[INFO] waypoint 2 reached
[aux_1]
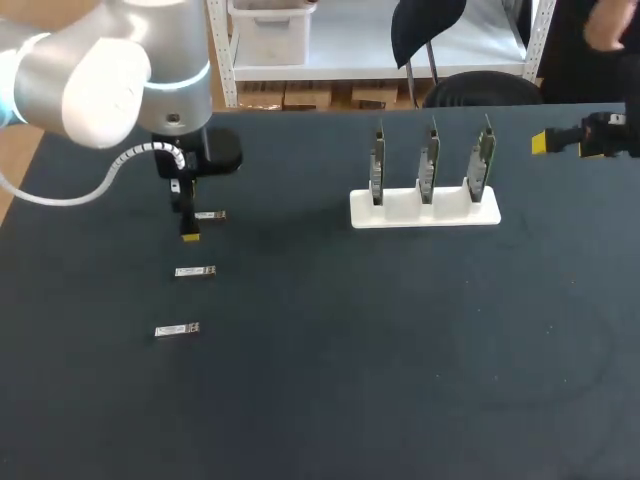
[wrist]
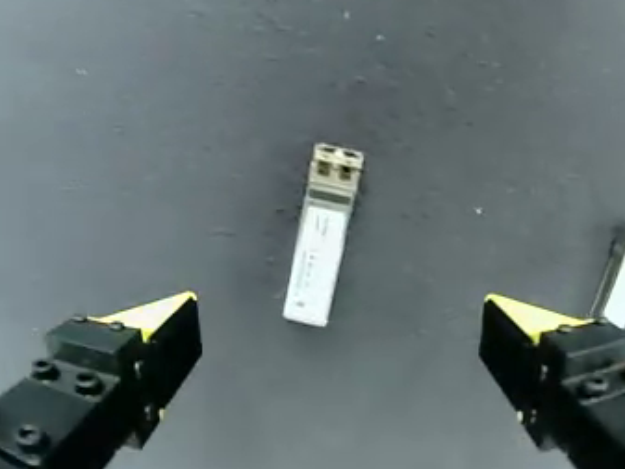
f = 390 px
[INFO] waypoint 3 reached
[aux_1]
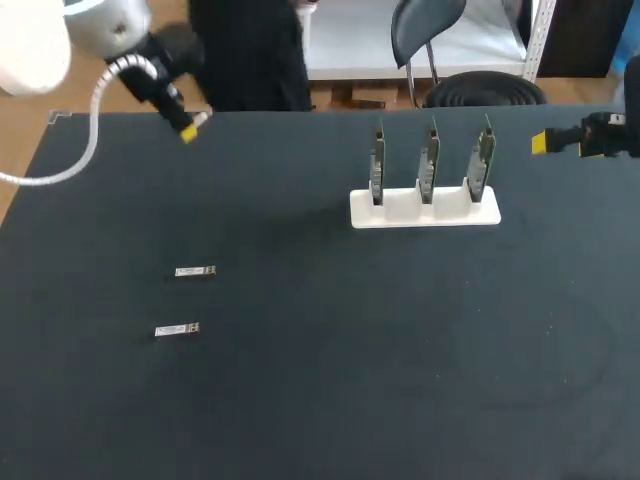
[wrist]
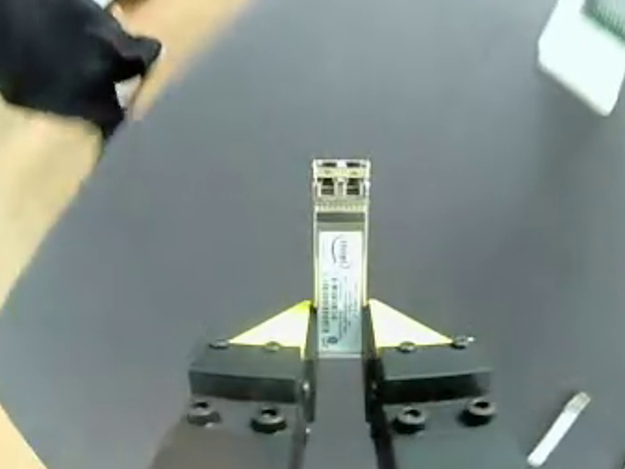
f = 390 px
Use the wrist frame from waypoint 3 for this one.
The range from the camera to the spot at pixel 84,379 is 24 centimetres.
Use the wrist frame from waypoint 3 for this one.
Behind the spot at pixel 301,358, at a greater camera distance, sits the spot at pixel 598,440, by 11 centimetres.
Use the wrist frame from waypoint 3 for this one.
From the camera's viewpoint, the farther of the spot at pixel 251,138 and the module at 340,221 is the spot at pixel 251,138.
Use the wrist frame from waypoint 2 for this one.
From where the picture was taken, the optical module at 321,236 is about 12 centimetres away.
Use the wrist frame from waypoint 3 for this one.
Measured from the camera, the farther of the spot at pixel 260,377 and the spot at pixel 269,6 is the spot at pixel 269,6.
